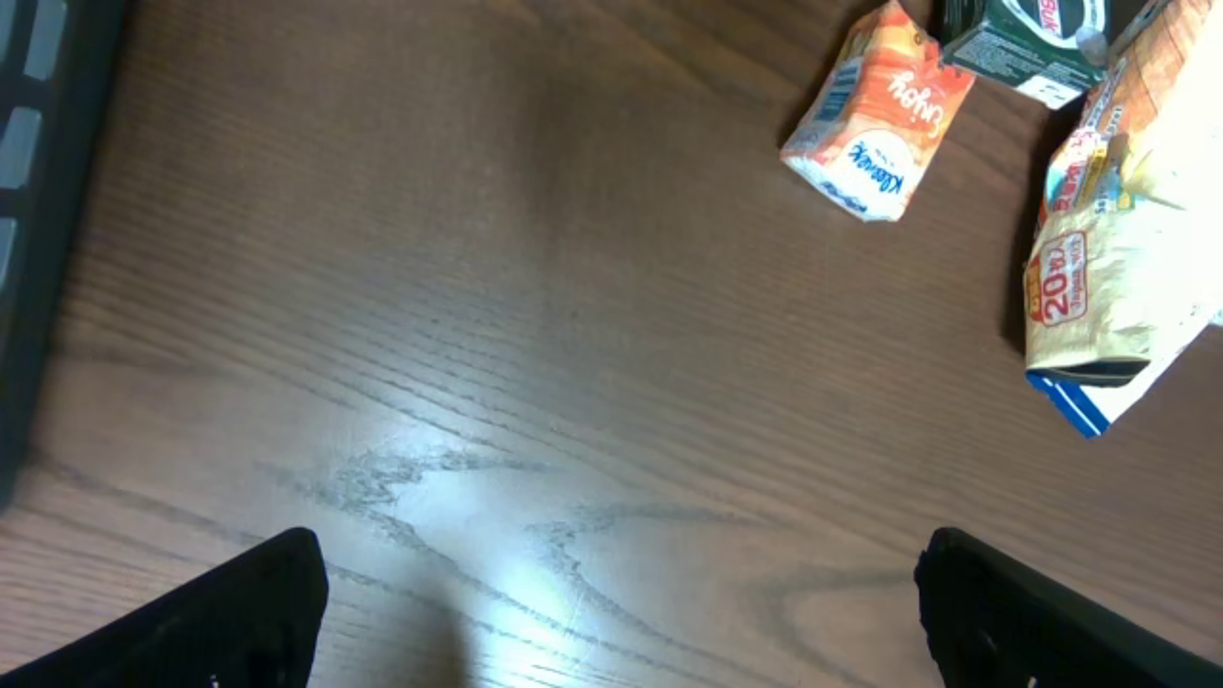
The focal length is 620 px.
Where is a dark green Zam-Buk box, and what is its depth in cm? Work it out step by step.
Position in the image: (1029, 44)
Endpoints: (943, 54), (1105, 54)
Apparent size = 1105 - 943 = 162 px
True size ≈ 6.1 cm
Depth = focal length · true size / apparent size = 620 · 6.1 / 162 = 23.3 cm
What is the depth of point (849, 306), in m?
0.29
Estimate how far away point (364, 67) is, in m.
0.25
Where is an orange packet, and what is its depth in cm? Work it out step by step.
Position in the image: (864, 142)
Endpoints: (826, 80), (939, 145)
Apparent size = √((939 - 826)² + (145 - 80)²) = 130 px
True size ≈ 5.3 cm
Depth = focal length · true size / apparent size = 620 · 5.3 / 130 = 25.3 cm
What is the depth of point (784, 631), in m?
0.32
